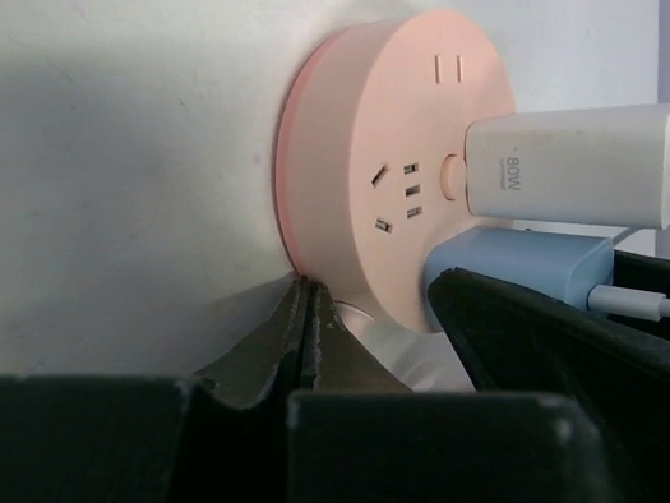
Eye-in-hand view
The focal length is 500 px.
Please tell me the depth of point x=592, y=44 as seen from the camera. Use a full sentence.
The distance from the camera to point x=592, y=44 is 33 centimeters.
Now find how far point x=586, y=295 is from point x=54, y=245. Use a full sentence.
Measured point to point, point x=54, y=245 and point x=586, y=295 are 14 centimeters apart.
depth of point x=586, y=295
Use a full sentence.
Point x=586, y=295 appears at a camera distance of 14 centimeters.
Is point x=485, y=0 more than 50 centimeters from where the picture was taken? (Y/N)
N
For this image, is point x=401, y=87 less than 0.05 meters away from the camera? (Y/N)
N
